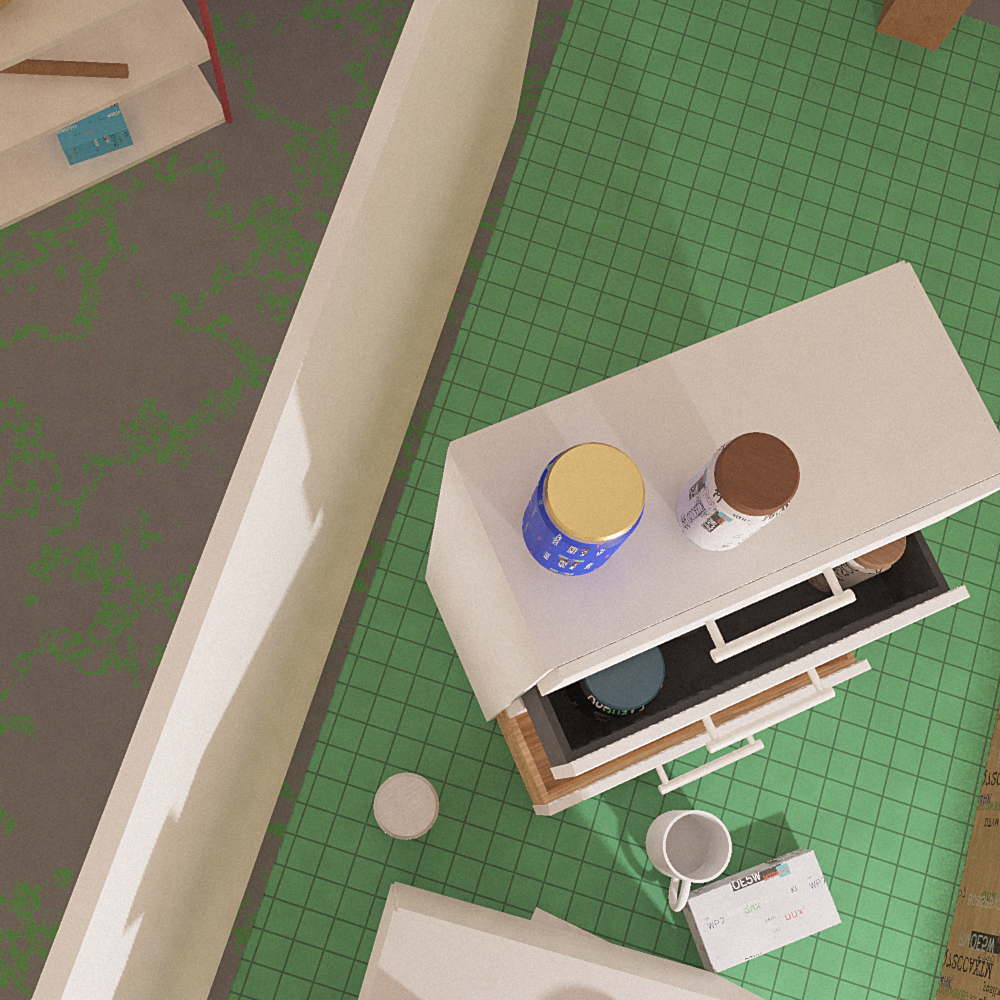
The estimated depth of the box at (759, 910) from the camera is 5.1 feet.
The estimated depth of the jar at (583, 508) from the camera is 3.0 feet.
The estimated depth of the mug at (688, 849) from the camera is 5.2 feet.
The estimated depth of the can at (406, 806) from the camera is 4.8 feet.
